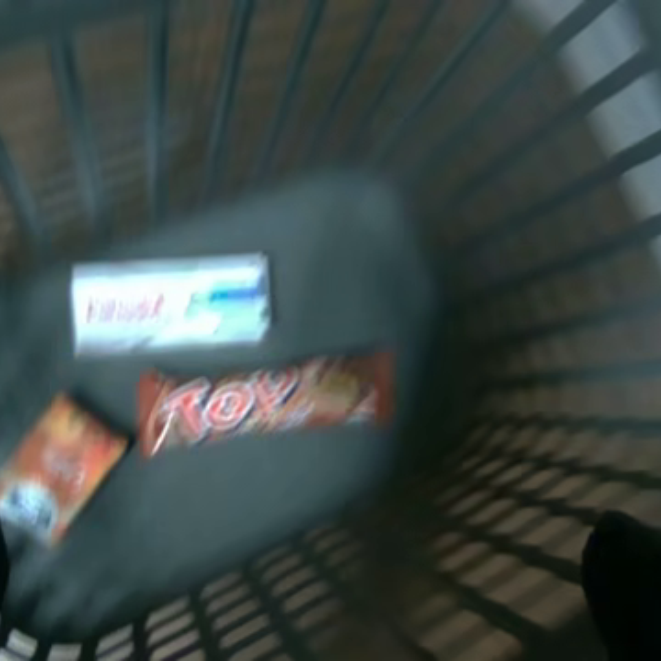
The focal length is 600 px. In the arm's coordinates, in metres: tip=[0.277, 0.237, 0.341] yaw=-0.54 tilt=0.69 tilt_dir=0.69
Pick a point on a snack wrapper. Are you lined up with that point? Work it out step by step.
Snack wrapper: pixel (329, 392)
Going straight down, the gripper lands at: (159, 465)
Offset right in the picture ~ 0.112 m
Offset up in the picture ~ 0.051 m
Picture right, in the arm's axes = (cos(yaw), sin(yaw)) = (cos(-0.54), sin(-0.54)) = (0.858, -0.514)
Picture up, in the arm's axes = (-sin(yaw), cos(yaw)) = (0.514, 0.858)
Move = offset right * picture right + offset up * picture up = 0.112 * (0.858, -0.514) + 0.051 * (0.514, 0.858) = (0.122, -0.014) m
Goal = tip + move = (0.277, 0.237) + (0.122, -0.014) = (0.399, 0.223) m
Length of the move = sqrt(0.122**2 + (-0.014)**2) = 0.123 m
Lined up (within 0.02 m)? 0.123 >= 0.02, so no
